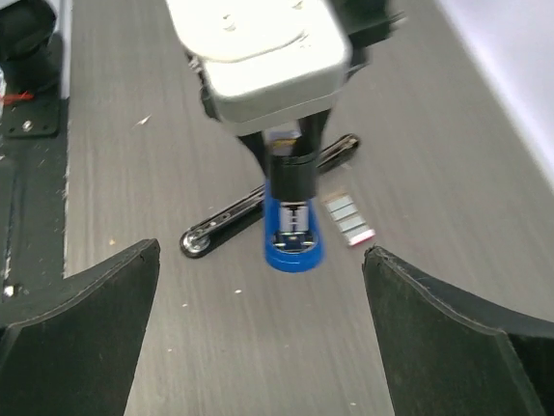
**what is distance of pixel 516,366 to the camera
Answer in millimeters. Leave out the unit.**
59

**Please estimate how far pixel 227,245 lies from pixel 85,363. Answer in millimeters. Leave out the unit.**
376

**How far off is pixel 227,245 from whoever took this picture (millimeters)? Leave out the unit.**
465

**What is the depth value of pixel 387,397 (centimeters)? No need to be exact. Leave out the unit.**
41

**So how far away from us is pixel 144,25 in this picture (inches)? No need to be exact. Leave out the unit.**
24

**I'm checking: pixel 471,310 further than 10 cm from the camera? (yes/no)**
No.

